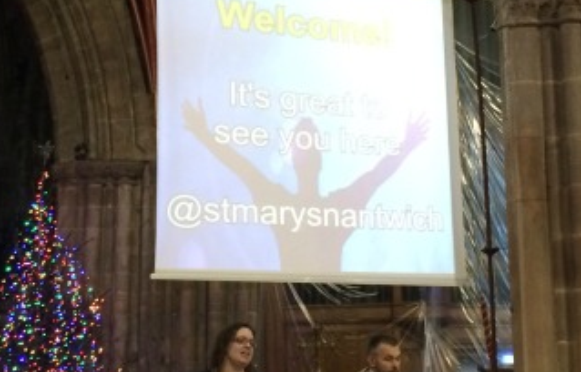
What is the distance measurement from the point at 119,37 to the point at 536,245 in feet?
28.2

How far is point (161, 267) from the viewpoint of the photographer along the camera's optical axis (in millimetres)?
5861

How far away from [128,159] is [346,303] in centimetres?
369

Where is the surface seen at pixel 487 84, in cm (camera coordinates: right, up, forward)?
(233, 119, 1228)

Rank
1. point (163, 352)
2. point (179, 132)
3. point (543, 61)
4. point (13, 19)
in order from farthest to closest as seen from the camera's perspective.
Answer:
1. point (13, 19)
2. point (163, 352)
3. point (543, 61)
4. point (179, 132)

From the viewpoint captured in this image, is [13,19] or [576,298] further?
[13,19]

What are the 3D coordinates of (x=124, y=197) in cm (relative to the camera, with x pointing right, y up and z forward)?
(-230, -16, 1391)

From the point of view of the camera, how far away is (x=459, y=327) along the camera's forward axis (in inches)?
514

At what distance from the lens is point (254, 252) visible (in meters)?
6.20

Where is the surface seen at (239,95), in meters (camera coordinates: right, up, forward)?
(-0.32, 0.56, 6.40)

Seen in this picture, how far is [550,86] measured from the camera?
747cm

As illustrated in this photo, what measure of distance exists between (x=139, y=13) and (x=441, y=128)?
7.67 m

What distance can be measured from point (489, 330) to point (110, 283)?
220 inches

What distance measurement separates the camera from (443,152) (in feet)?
23.2

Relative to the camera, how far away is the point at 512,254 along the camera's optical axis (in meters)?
7.22

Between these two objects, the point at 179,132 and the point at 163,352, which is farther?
the point at 163,352

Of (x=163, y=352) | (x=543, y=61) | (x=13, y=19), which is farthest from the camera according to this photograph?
(x=13, y=19)

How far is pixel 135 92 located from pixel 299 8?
784 centimetres

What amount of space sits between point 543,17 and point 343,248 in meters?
2.44

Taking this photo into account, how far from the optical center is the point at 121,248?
13.7 metres

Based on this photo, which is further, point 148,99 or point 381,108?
point 148,99

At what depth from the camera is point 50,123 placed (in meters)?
19.3

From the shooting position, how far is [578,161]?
7.25 metres
